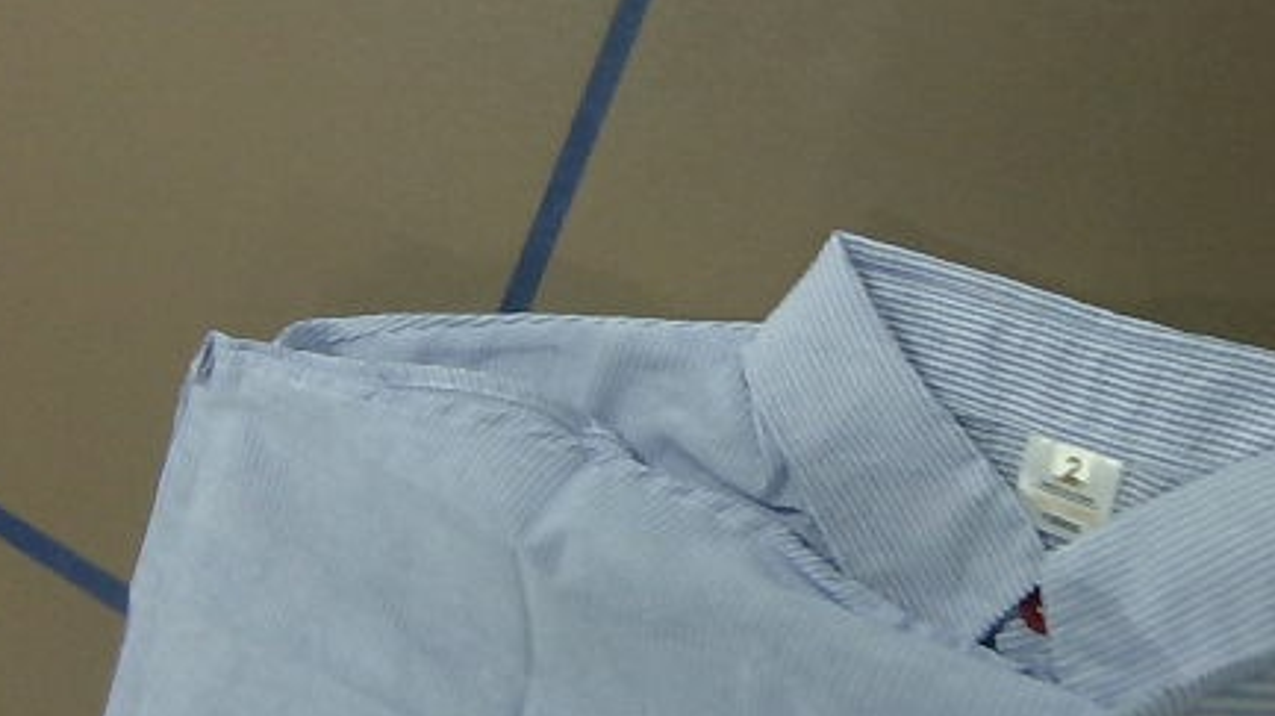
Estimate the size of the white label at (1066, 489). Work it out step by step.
True size ≈ 2.5 cm
Edge pixels: (1050, 546), (1078, 450)
Size in the image = √((1078 − 1050)² + (546 − 450)²) = 100 px
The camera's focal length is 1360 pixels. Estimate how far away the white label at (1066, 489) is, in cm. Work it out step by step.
Distance from the camera = focal length × true size / size in the image = 1360 × 2.5 / 100 = 34.0 cm
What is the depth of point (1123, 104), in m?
0.363
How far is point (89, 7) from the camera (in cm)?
48.8
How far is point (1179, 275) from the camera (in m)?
0.354
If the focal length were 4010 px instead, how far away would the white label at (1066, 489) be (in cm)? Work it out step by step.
Distance from the camera = focal length × true size / size in the image = 4010 × 2.5 / 100 = 100.2 cm
